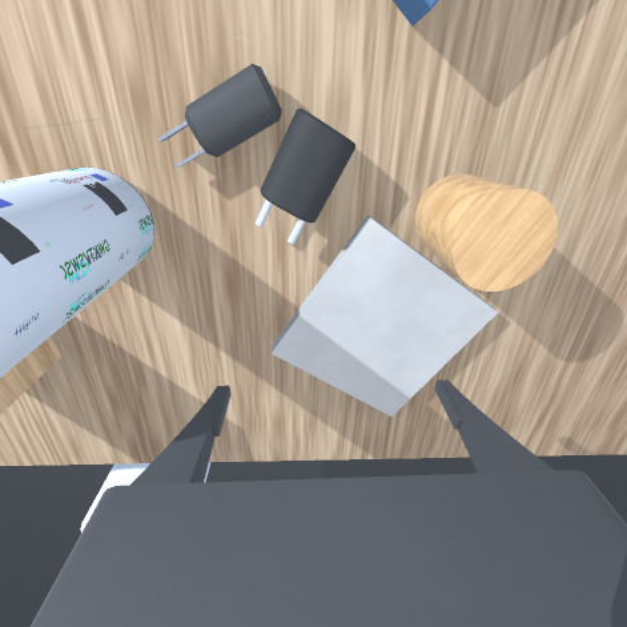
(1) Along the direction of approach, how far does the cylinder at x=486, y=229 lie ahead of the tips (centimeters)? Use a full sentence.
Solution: In the gripper's forward direction, the gap from the tips to the cylinder at x=486, y=229 measures 2.2 centimeters.
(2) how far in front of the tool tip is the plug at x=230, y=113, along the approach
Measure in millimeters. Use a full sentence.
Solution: The fingertips would draw level with the plug at x=230, y=113 after a forward move of 57 millimeters.
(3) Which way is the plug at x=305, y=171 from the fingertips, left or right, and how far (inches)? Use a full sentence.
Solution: Measured left/right from the fingertips, the plug at x=305, y=171 sits 0.4 inches left.
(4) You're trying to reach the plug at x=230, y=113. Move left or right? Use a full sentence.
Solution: With the gripper as reference, the plug at x=230, y=113 sits to the left.
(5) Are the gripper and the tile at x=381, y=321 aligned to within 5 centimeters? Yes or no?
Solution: Yes
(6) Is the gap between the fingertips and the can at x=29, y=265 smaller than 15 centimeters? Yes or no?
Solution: Yes
